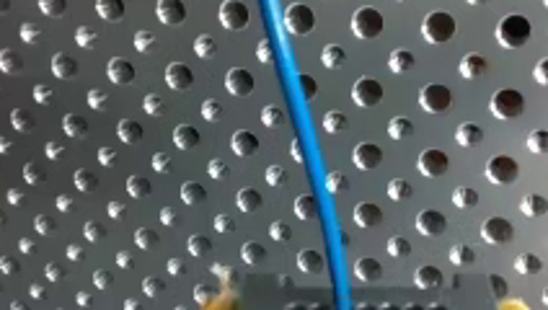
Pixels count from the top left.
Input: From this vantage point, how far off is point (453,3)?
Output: ~20.8 cm.
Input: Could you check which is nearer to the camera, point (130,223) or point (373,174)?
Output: Point (373,174).
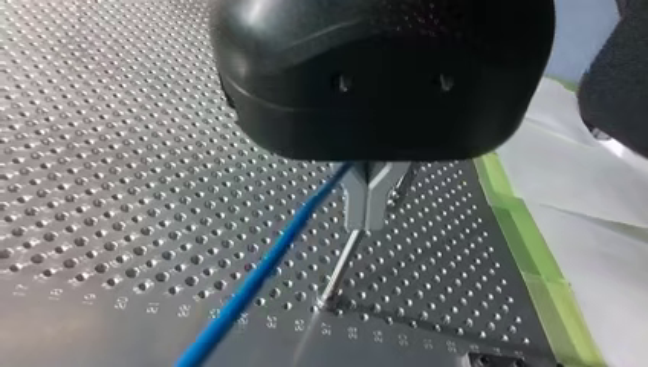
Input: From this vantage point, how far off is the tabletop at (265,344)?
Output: ~31.2 cm.
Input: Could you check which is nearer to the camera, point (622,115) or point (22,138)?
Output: Point (22,138).
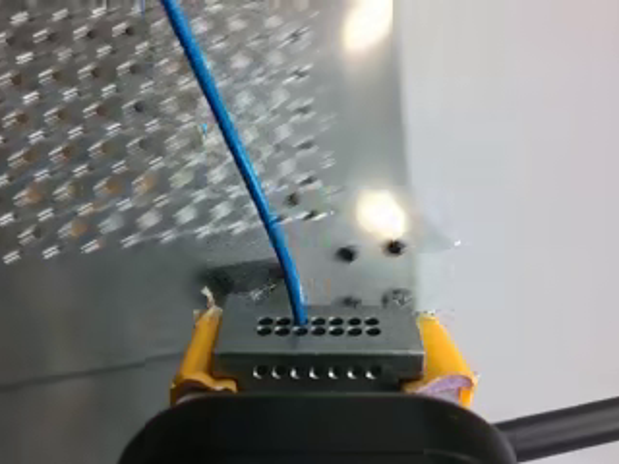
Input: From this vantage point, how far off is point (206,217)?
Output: ~32.7 cm.
